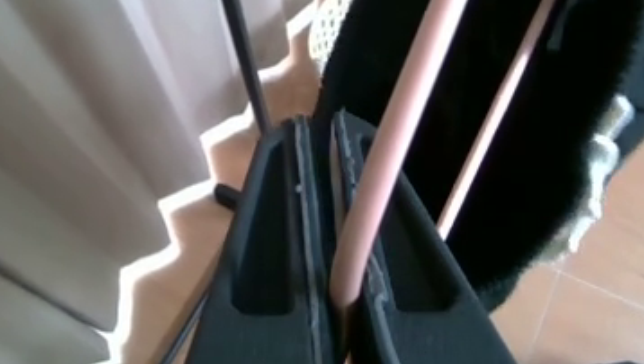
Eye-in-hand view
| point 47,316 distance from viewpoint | 1.05 meters |
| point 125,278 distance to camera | 1.29 meters |
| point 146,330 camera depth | 1.31 meters |
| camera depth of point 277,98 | 1.49 meters |
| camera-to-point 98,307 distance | 1.21 meters |
